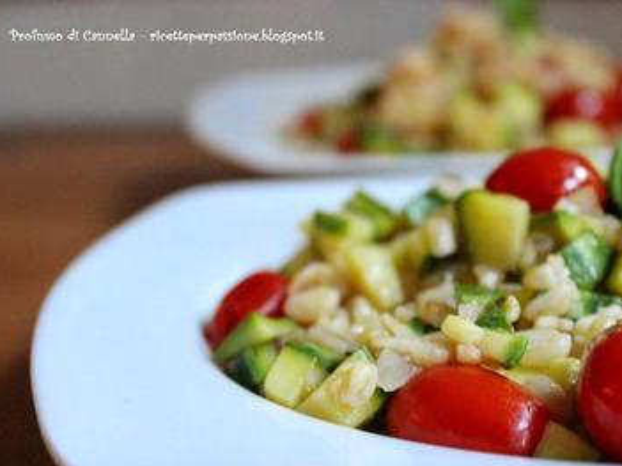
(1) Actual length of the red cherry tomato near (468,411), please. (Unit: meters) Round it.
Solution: 0.03
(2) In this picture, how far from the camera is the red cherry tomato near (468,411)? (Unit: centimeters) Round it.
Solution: 34
